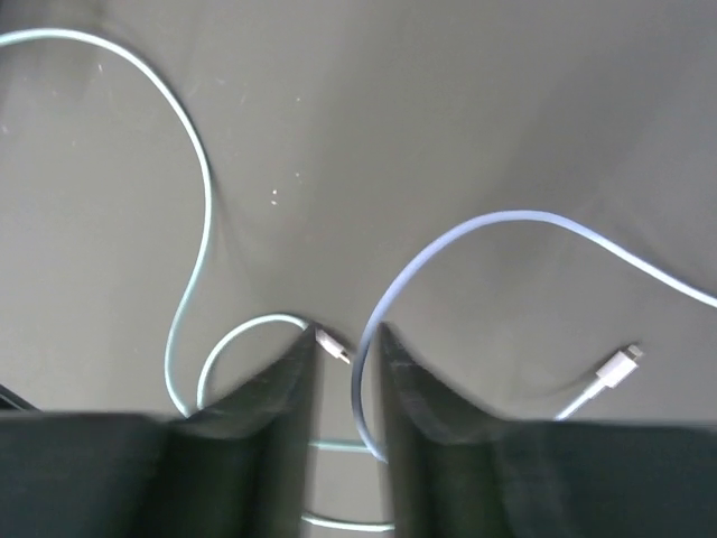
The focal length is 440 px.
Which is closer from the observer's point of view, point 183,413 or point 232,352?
point 232,352

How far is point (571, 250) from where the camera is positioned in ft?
0.600

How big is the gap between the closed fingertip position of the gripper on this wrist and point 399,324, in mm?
71

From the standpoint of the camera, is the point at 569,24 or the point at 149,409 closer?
the point at 569,24

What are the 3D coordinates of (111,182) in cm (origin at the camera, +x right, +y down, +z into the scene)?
(-13.4, -4.9, 23.6)

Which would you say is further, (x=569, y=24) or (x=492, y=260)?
(x=492, y=260)

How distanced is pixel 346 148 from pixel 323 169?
1.5cm

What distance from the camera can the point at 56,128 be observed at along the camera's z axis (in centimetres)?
23.6

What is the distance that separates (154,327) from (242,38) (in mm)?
169

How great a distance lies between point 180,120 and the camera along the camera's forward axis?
0.700ft

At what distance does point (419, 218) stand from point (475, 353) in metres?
0.071

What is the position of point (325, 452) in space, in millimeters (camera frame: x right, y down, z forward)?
(-19, 105, 256)

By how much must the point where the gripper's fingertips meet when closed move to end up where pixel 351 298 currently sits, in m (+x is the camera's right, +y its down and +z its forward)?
(0.000, -0.007, 0.070)

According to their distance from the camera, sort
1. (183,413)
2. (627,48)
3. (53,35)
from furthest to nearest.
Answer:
(183,413) → (53,35) → (627,48)

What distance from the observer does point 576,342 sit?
19.5cm

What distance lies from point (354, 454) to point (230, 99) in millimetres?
199

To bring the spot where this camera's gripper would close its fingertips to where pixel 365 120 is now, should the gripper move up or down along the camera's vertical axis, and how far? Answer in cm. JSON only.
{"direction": "up", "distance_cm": 8.6}

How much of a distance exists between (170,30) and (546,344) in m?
0.224

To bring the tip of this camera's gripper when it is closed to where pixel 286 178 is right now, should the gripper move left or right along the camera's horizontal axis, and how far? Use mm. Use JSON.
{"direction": "left", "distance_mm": 30}

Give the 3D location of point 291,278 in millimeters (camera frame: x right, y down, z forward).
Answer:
(-34, 3, 224)

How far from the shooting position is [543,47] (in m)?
0.163

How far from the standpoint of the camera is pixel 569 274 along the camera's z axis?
0.610ft

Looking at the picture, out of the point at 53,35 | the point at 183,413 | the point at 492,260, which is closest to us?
the point at 492,260

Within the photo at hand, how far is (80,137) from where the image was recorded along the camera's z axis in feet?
0.764

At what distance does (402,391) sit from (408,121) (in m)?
0.130

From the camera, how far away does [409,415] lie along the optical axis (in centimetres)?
7.5

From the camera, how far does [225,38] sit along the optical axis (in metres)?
0.194
